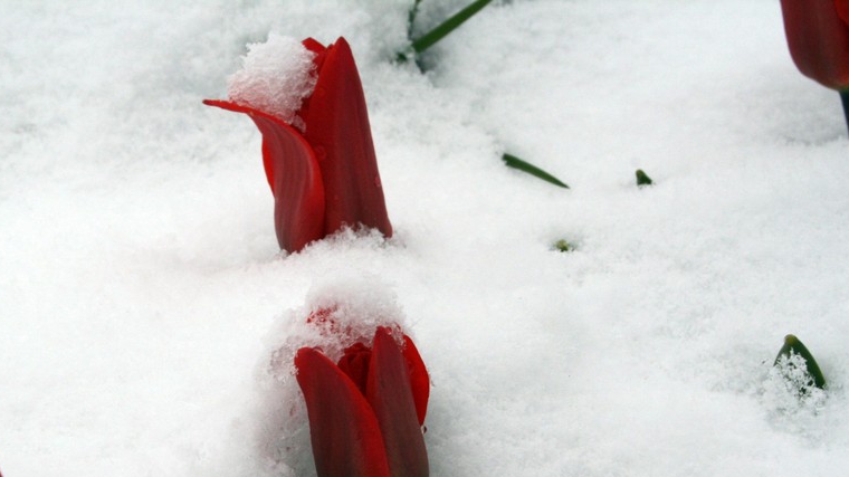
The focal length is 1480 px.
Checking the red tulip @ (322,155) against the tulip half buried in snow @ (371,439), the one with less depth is the tulip half buried in snow.
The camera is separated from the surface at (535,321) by 38.3 centimetres.
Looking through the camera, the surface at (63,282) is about 42.4 centimetres away.
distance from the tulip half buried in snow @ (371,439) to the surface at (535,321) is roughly 10.0 centimetres
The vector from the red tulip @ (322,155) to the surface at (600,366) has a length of 9.1 centimetres.
